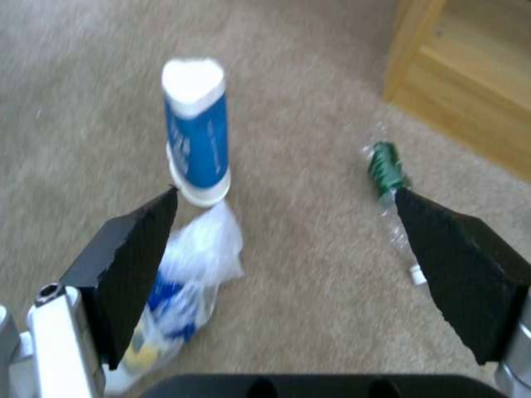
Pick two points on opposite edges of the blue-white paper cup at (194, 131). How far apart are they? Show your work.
True size ≈ 7.0 cm
Opposite edges: (167, 134), (228, 129)
Size in pixels = √((228 - 167)² + (134 - 129)²) = 61 px
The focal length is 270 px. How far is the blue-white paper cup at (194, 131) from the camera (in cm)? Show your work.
Distance = focal length · true size / size in pixels = 270 · 7.0 / 61 = 31.0 cm
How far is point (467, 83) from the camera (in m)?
0.450
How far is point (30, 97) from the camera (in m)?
0.368
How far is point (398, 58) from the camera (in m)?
0.507
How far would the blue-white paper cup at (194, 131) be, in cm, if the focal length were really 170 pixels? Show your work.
Distance = focal length · true size / size in pixels = 170 · 7.0 / 61 = 19.5 cm
